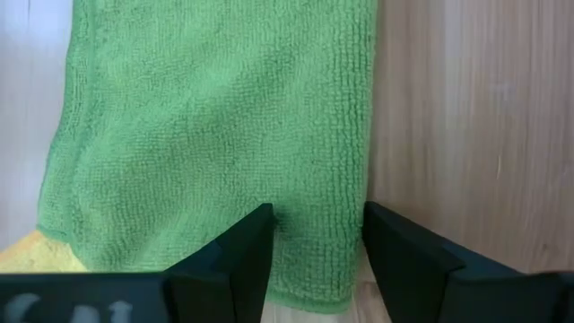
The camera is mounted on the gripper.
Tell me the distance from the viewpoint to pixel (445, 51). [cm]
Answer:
9.4 cm
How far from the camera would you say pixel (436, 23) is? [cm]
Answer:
9.5 cm
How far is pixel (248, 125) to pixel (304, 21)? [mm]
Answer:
44 mm
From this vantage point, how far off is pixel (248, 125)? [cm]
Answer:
11.5 cm
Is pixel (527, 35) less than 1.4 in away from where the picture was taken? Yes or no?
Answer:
no
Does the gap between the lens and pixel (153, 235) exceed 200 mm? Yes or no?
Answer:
no
